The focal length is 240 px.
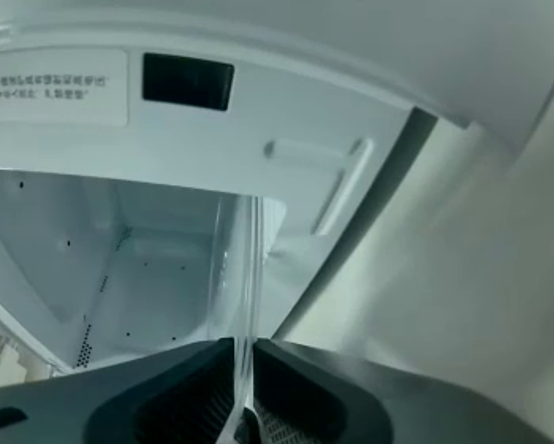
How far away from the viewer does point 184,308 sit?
0.330 metres

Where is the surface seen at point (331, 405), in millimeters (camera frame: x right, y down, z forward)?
(18, 55, 62)

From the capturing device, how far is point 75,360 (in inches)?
7.92

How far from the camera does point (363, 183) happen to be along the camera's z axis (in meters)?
0.083

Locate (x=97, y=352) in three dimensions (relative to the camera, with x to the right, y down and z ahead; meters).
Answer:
(-0.220, 0.165, 0.224)

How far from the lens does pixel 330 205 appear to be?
8.8 centimetres

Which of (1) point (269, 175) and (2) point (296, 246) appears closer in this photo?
(1) point (269, 175)

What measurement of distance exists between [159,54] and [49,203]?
0.825 feet

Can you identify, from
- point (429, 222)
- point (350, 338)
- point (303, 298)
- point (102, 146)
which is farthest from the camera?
point (303, 298)

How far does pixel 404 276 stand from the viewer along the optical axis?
0.093 meters

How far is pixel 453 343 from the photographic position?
0.069 m

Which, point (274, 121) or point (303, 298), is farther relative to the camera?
point (303, 298)

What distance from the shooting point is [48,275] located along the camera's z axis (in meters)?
0.177

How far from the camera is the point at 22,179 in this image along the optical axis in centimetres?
13.9

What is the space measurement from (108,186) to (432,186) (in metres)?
0.390

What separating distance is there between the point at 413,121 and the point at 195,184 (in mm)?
88

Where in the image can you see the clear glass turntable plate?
(246, 289)
